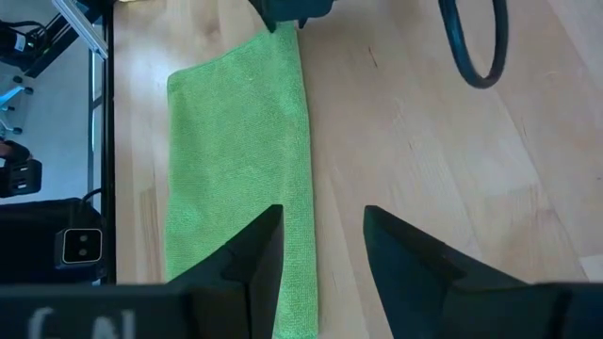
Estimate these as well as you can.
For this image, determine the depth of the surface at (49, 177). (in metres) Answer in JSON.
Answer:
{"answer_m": 2.531}
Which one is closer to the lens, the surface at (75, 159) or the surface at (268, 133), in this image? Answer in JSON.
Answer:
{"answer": "surface at (268, 133)"}
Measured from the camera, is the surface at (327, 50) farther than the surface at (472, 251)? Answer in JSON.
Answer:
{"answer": true}
